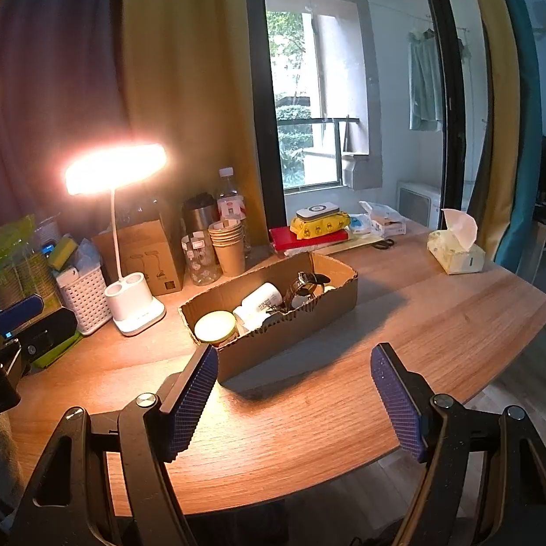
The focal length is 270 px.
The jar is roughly 5.7 centimeters across.
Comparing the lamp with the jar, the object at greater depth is the lamp.
